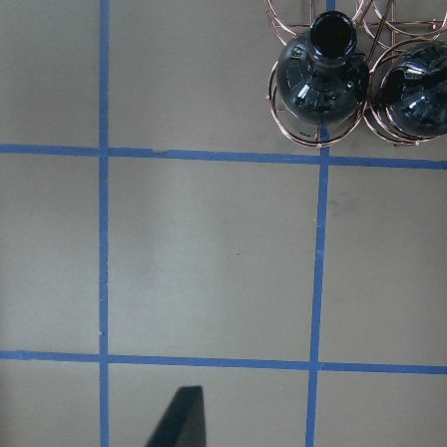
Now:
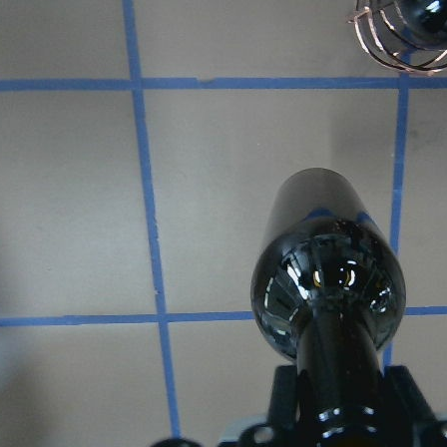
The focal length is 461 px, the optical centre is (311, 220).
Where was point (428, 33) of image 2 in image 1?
[305, 114]
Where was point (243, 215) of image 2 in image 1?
[184, 266]
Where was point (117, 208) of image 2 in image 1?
[75, 254]
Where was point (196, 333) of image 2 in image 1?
[134, 376]
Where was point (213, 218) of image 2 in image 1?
[157, 267]
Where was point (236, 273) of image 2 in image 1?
[175, 320]
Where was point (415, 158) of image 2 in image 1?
[335, 223]
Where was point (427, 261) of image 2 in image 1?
[348, 319]
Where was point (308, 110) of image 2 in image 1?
[243, 178]
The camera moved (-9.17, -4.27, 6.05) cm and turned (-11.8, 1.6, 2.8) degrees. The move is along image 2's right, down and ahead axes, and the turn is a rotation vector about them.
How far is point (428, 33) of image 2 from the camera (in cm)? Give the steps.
Match in image 1: (305, 114)
Lens distortion: small
With the camera's turn undone = (305, 114) rotated by (11.8, -1.6, -2.8) degrees = (283, 8)
Disparity in x = 283 − 428 = -145 px
Pixels from centre = 283 − 311 = -28 px
Depth = (focal length × move right − pixels from centre × move ahead) ÷ disparity = (461 × (-9.17) − (-28) × 6.05) ÷ (-145) = (-4227.37 − (-169.4)) ÷ (-145) = -4057.97 ÷ (-145) = 28.0 cm
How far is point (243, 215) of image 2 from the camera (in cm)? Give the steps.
Match in image 1: (184, 266)
Lens distortion: small
With the camera's turn undone = (184, 266) rotated by (11.8, -1.6, -2.8) degrees = (170, 177)
Disparity in x = 170 − 243 = -73 px
Pixels from centre = 170 − 311 = -141 px
Depth = (focal length × move right − pixels from centre × move ahead) ÷ disparity = (461 × (-9.17) − (-141) × 6.05) ÷ (-73) = (-4227.37 − (-853.05)) ÷ (-73) = -3374.32 ÷ (-73) = 46.2 cm
